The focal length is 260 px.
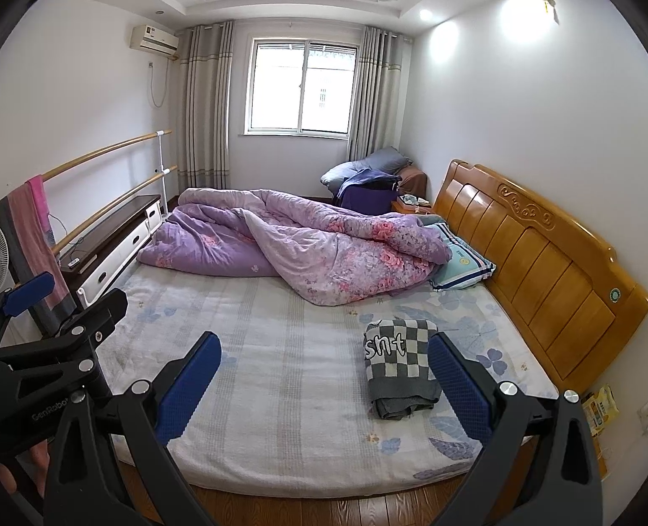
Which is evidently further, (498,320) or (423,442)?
(498,320)

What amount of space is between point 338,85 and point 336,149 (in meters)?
0.94

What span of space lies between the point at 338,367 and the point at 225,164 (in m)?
3.18

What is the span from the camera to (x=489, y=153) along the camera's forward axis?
1447mm

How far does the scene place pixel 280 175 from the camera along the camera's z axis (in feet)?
11.02

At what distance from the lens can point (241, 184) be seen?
336.8 centimetres

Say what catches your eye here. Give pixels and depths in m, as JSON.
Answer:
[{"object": "crumpled purple quilt", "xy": [289, 245], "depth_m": 1.213}, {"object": "wooden headboard", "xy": [540, 258], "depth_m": 0.924}, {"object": "bed", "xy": [281, 367], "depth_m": 0.822}, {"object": "pillow", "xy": [461, 266], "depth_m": 1.305}, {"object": "folded grey-and-white checkered garment", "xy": [400, 362], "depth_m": 0.798}]

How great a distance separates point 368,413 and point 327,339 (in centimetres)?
33.1

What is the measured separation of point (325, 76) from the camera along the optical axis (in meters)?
2.83

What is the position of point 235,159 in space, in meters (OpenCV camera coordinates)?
(-1.209, -1.419, 3.201)

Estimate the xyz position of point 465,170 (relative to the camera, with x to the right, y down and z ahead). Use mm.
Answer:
(1070, -696, 1647)

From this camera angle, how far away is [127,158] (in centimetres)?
201.4

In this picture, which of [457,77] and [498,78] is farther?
[457,77]

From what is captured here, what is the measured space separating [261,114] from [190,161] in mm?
1176

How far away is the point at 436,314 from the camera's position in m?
1.11

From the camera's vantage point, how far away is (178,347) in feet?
2.61

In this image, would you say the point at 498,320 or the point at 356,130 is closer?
the point at 498,320

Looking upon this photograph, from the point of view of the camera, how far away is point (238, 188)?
11.123 feet
